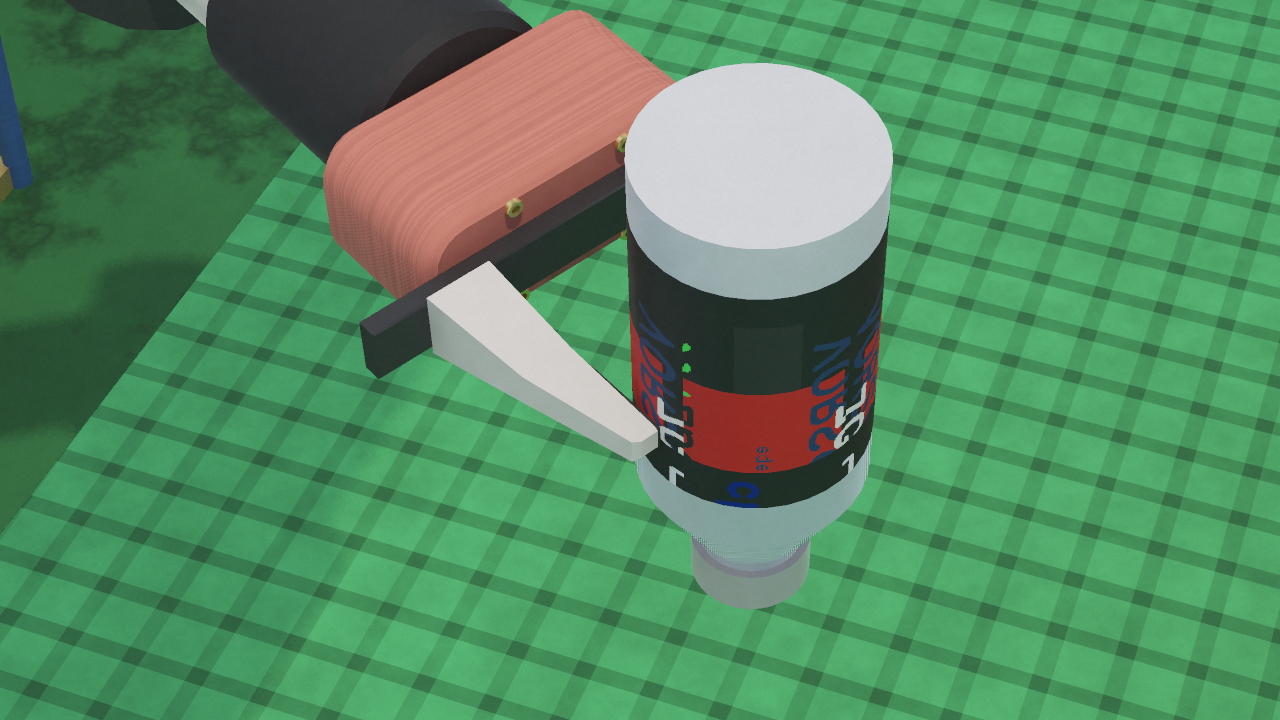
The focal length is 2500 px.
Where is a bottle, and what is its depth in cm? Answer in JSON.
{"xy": [756, 313], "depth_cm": 52.0}
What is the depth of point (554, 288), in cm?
226.7
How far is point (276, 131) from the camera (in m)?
1.121
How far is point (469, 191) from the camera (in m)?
0.591
